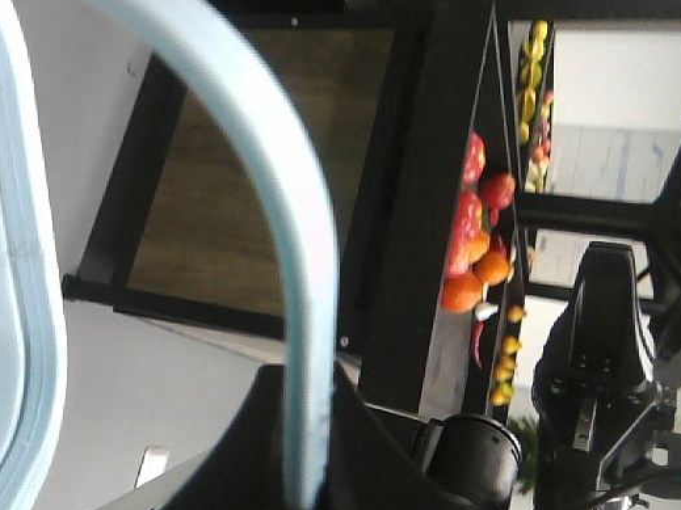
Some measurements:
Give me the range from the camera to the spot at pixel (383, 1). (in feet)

4.3 feet

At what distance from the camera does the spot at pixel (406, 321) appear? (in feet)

3.4 feet

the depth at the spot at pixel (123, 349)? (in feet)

5.2 feet

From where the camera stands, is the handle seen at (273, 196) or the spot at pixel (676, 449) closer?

the handle seen at (273, 196)

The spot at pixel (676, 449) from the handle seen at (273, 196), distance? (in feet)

1.3 feet

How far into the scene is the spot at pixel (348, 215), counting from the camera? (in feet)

3.9 feet

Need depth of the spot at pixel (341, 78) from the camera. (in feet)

4.2 feet

